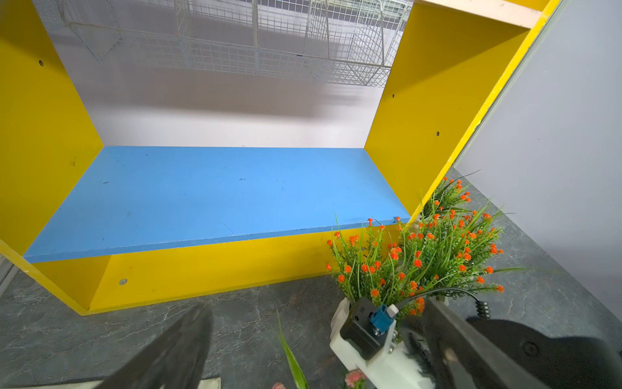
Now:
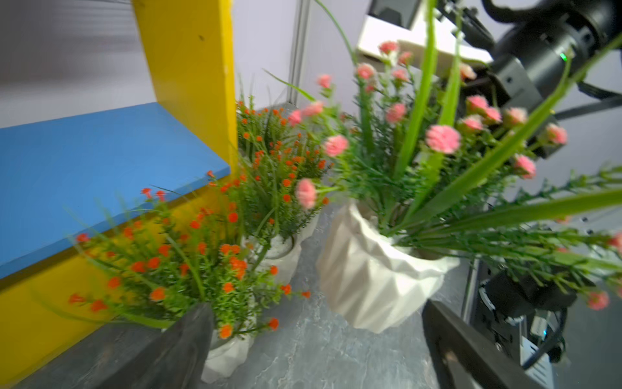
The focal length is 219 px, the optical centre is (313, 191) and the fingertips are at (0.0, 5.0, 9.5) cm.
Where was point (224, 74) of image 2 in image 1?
[445, 162]
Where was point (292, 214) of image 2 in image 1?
[459, 282]
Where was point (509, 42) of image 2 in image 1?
out of view
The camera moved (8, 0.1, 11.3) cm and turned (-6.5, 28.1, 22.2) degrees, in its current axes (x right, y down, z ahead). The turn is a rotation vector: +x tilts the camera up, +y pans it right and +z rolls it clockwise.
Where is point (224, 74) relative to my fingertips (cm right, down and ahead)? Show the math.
In image 1: (445, 162)
Lens distortion: small
With the camera's turn undone = (445, 162) rotated by (6.5, -28.1, -22.2) degrees = (306, 118)
Shift in x = 306 - 224 = 82 px
Pixels from centre = 306 - 313 = -7 px
Depth = (focal length * move right - pixels from centre * move ahead) / shift = (219 * 8 - (-7) * 11.3) / 82 = (1752 - (-79.1)) / 82 = 1831.1 / 82 = 22.3 cm
Right of the camera ≈ -9.1 cm
Down from the camera ≈ -11.2 cm
Offset = (right, down, depth) - fingertips = (-9.1, -11.2, 22.3) - (0.0, 5.0, 9.5) = (-9.1, -16.2, 12.8) cm
Would the fingertips close on that exact spot? no
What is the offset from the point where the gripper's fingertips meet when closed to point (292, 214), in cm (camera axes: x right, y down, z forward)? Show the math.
In image 1: (459, 282)
Lens distortion: small
With the camera's turn undone = (459, 282) rotated by (6.5, -28.1, -22.2) degrees = (348, 210)
Shift in x = 348 - 292 = 56 px
Pixels from centre = 348 - 313 = 35 px
Depth = (focal length * move right - pixels from centre * move ahead) / shift = (219 * 8 - 35 * 11.3) / 56 = (1752 - 395.5) / 56 = 1356.5 / 56 = 24.2 cm
Right of the camera = (x - centre x) * depth / focal length = (292 - 313) * 24.2 / 219 = -2.3 cm
Down from the camera = (y - centre y) * depth / focal length = (214 - 191) * 24.2 / 219 = 2.5 cm
Offset = (right, down, depth) - fingertips = (-2.3, 2.5, 24.2) - (0.0, 5.0, 9.5) = (-2.3, -2.5, 14.7) cm
Would the fingertips close on that exact spot? no
